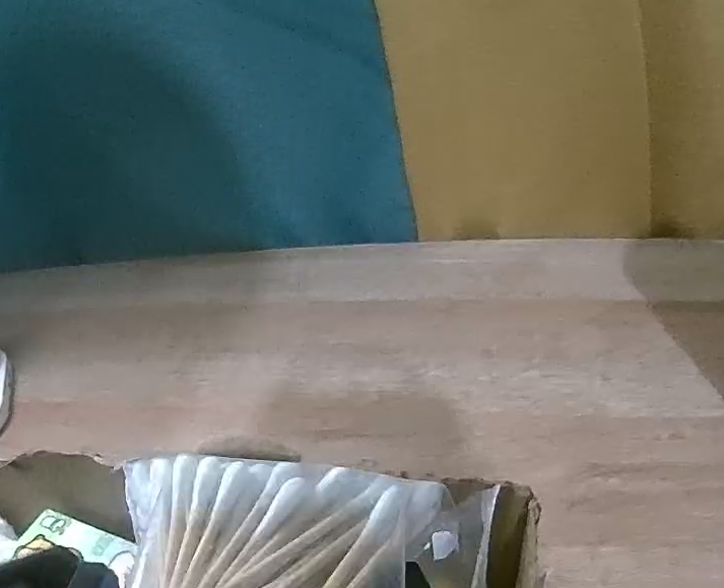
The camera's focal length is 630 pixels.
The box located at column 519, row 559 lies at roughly 16.3 cm from the camera.
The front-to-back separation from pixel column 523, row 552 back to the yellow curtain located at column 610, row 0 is 13.7 cm.
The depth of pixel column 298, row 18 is 34.5 cm.
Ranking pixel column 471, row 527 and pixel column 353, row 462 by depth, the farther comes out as pixel column 353, row 462.
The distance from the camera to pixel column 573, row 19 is 31.0 cm.
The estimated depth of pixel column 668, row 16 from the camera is 30.4 cm.
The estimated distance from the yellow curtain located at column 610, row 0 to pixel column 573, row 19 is 2.5 cm.
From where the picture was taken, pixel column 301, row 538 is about 10.9 cm away.
